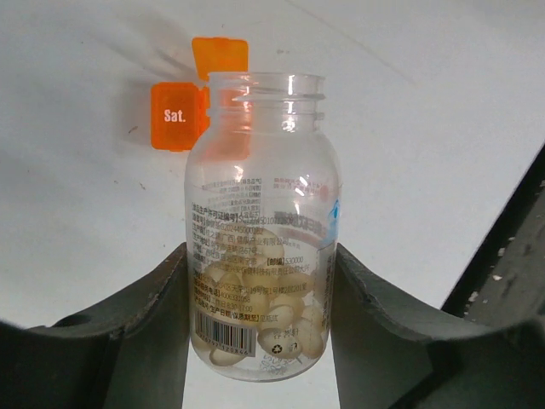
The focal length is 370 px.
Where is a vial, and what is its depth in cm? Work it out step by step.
Location: (263, 183)
Edge pixels: (263, 73), (263, 381)
Size in pixels = 381 − 73 = 308 px
Actual size ≈ 8.8 cm
Depth = focal length × actual size / size in pixels = 370 × 8.8 / 308 = 10.6 cm
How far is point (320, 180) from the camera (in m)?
0.102
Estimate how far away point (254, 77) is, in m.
0.093
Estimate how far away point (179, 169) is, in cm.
24.2
